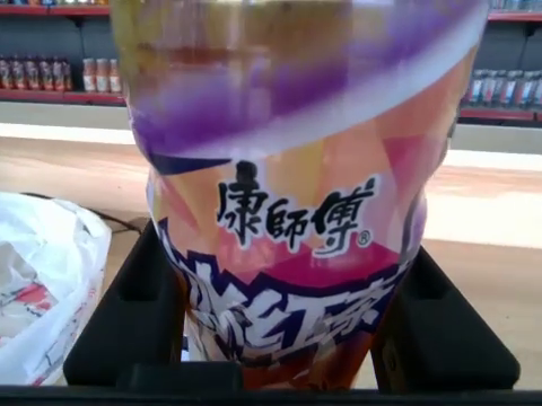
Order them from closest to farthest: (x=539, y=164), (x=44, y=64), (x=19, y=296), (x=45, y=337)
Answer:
1. (x=45, y=337)
2. (x=19, y=296)
3. (x=539, y=164)
4. (x=44, y=64)

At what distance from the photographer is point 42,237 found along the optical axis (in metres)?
0.410

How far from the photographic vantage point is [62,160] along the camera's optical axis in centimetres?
57.4

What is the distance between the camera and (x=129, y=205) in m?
0.592

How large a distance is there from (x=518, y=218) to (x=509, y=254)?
0.051 meters

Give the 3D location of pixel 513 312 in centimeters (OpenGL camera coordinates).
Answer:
(26.5, -12.1, -42.6)

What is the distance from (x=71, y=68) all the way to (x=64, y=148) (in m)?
1.624

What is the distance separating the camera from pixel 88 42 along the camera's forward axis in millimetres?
1859

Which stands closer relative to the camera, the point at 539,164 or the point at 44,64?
the point at 539,164

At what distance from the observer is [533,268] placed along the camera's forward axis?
0.503 meters

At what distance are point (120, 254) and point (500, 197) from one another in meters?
0.521

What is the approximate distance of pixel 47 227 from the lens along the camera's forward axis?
41.2 centimetres

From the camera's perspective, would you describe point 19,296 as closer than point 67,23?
Yes

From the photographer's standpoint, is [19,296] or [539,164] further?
[539,164]

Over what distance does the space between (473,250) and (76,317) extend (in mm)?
503

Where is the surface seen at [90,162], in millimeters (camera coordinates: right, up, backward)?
(-287, 64, -570)

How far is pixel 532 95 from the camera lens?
172.6 centimetres

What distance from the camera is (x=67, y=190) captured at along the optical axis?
1.952ft

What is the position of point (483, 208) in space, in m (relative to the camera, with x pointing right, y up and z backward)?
(0.288, -0.007, -0.524)

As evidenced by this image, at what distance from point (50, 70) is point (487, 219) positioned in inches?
77.67

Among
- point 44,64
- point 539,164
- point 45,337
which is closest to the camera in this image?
point 45,337

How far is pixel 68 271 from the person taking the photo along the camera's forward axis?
381 millimetres

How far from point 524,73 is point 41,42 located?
7.620ft
